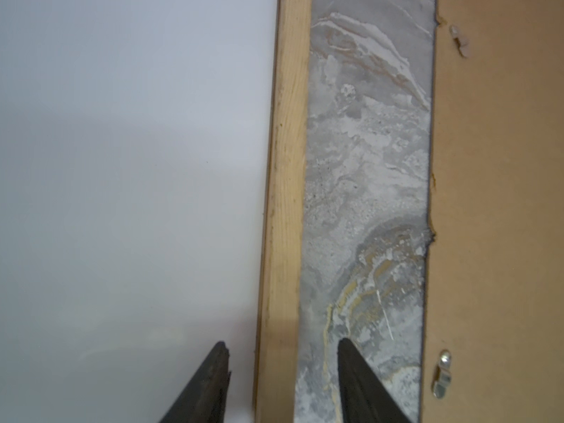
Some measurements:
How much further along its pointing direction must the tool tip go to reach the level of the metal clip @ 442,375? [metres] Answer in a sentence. To be level with the metal clip @ 442,375, the gripper must still advance 0.018 m.
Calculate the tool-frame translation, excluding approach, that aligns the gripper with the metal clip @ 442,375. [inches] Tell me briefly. You'd move 3.6 in right and 1.7 in down.
